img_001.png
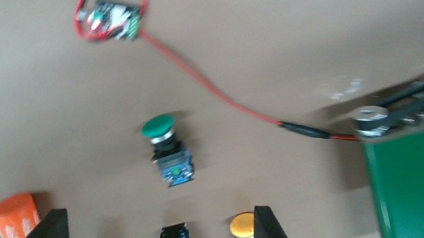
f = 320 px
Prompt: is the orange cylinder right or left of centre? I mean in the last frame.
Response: left

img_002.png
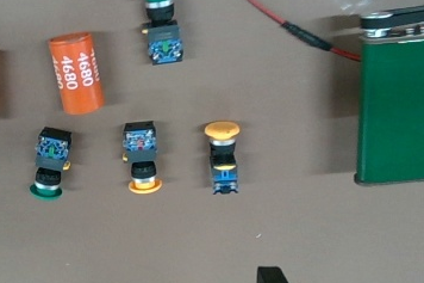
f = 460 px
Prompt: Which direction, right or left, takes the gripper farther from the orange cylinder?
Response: right

